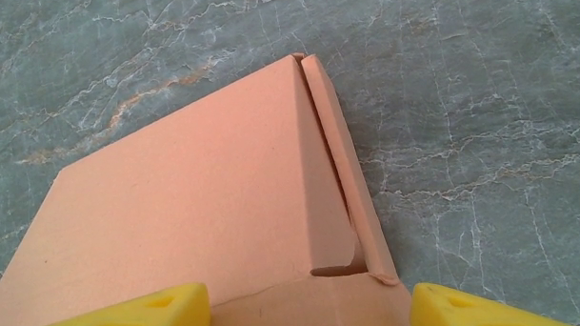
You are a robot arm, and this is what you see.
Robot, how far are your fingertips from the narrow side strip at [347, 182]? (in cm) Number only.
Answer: 4.8
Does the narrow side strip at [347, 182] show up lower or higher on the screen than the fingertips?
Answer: higher
